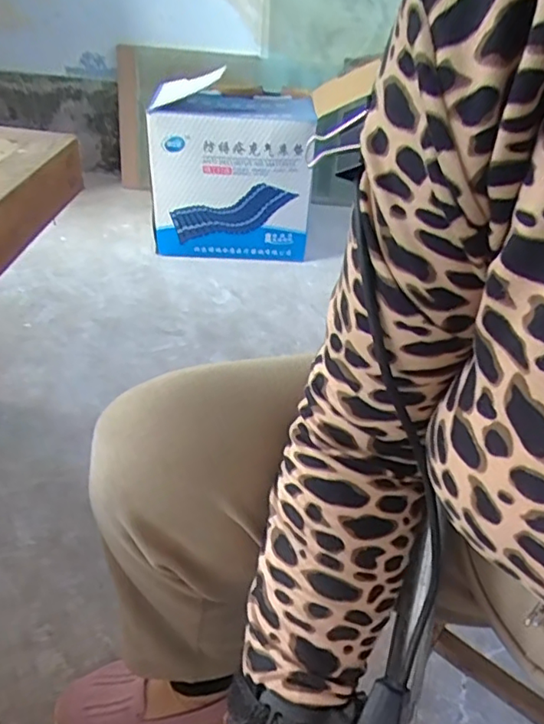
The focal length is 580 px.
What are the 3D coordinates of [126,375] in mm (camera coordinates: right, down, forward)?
(-284, 26, 1137)

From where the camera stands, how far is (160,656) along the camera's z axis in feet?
1.76

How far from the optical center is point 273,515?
0.34 metres

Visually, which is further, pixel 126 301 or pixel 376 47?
pixel 376 47

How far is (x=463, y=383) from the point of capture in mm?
263

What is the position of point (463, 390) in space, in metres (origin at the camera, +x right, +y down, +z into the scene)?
(0.086, 0.013, 0.261)

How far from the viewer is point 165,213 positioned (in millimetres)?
1451

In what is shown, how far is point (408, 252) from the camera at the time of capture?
9.42 inches

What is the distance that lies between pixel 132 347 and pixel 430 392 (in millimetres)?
978

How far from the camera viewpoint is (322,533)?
0.32 meters

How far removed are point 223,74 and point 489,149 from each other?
4.599 feet

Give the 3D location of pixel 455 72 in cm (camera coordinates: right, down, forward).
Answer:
(6.2, -9.9, 19.7)

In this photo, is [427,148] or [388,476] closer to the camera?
[427,148]

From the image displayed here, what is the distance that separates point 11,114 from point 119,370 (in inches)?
46.49

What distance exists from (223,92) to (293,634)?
1.39 m

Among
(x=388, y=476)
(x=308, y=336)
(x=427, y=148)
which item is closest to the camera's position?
(x=427, y=148)

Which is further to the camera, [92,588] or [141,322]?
[141,322]

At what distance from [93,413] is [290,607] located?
2.637 ft

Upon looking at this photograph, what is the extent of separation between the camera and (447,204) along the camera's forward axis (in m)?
0.21

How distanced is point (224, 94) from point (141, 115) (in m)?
0.44

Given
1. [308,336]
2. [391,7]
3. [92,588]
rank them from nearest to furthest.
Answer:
[92,588] < [308,336] < [391,7]

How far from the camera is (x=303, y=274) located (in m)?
1.48

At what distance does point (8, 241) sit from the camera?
0.59 metres
